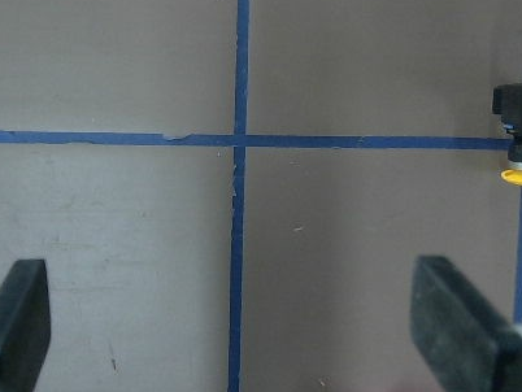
(1) The yellow cap, relative to the gripper: left side or right side?
A: left
B: right
Solution: B
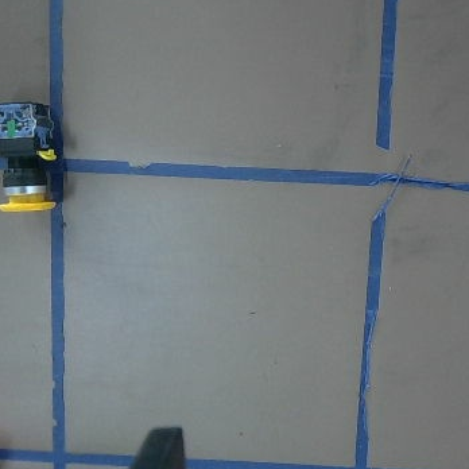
(2) The yellow cap at <20, 201>, relative to the gripper: left side or right side?
A: right
B: left
Solution: B
